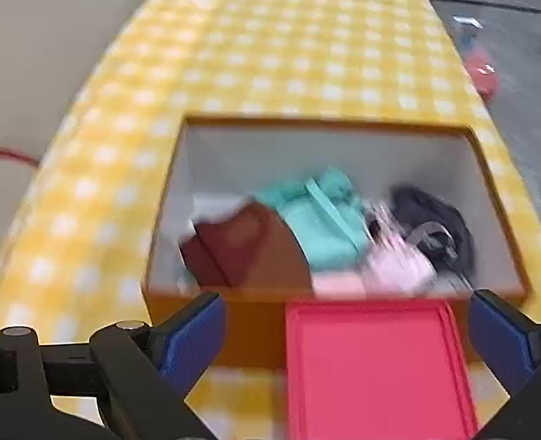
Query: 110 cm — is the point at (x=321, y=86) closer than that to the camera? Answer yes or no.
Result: Yes
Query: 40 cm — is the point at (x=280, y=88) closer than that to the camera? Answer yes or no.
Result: No
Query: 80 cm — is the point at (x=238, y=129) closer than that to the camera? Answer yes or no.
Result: Yes
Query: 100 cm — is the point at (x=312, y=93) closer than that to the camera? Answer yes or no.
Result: Yes
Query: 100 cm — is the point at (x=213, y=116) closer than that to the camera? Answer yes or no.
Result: Yes
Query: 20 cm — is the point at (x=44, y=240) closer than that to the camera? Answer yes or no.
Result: No
